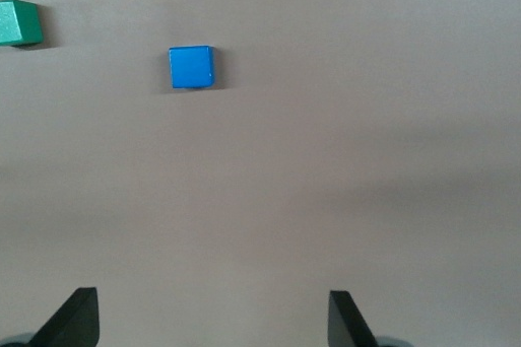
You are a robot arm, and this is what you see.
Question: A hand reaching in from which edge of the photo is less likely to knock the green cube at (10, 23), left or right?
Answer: right

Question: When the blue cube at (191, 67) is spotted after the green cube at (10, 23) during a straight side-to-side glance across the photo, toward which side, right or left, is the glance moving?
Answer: right

